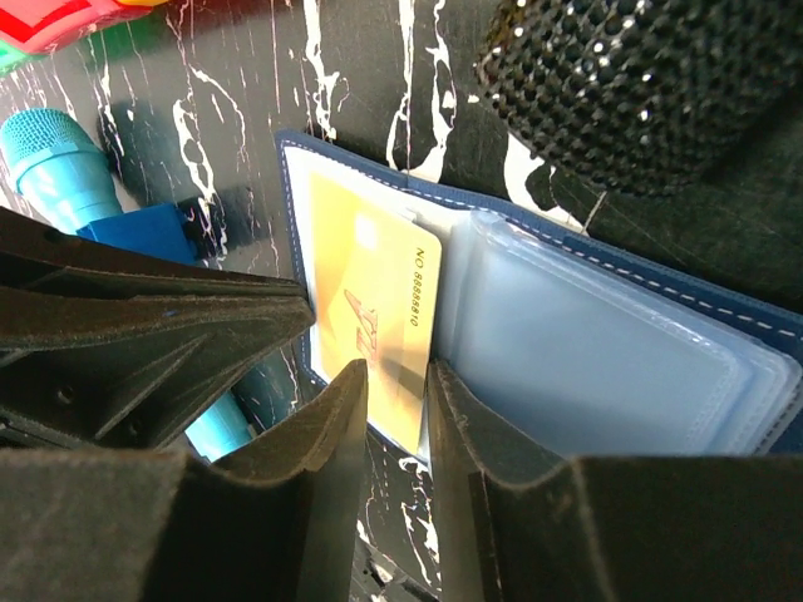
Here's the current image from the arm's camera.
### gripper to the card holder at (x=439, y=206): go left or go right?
right

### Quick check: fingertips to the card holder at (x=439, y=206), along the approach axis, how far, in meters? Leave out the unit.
0.013

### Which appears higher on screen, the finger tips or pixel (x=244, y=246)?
pixel (x=244, y=246)

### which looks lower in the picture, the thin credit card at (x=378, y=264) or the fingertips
the fingertips

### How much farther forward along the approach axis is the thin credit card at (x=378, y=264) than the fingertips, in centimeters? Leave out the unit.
1.7

